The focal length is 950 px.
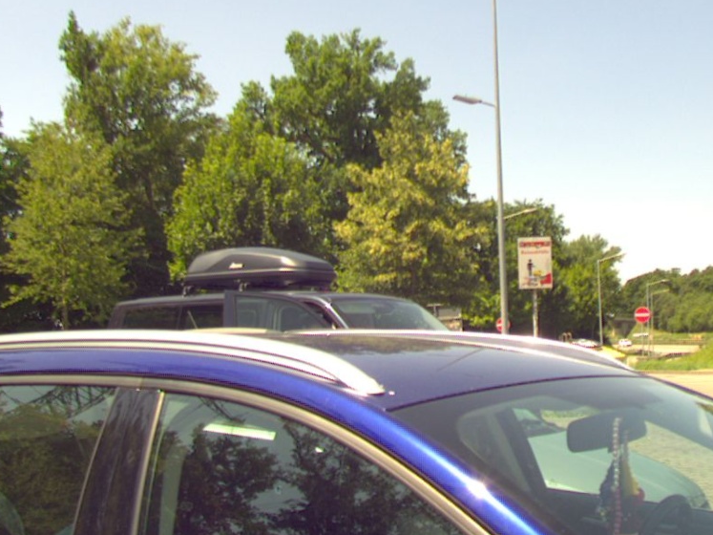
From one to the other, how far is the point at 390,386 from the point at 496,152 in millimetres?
25395

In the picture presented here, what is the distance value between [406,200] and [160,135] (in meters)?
29.1

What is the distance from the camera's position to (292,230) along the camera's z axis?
3608 centimetres

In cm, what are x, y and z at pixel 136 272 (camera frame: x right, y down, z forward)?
(-1057, 31, 4605)

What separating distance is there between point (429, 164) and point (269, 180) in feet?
40.9

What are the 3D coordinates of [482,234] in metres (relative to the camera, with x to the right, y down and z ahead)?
(3.17, -0.78, 24.03)

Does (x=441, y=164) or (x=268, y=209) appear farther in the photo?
(x=268, y=209)

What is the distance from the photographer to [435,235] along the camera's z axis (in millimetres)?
23988

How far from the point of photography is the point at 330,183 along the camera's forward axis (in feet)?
228

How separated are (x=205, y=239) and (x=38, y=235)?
19.3 ft

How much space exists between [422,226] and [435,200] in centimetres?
112

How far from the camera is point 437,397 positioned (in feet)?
8.18

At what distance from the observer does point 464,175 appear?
24371 mm

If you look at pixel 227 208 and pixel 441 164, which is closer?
pixel 441 164

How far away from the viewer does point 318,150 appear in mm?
72999

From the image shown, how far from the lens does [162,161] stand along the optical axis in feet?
176

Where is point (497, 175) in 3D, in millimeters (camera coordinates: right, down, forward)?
(4015, -2511, 27350)

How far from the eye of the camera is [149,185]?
49.9 meters

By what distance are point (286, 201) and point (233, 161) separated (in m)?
2.37

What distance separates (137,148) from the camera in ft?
165
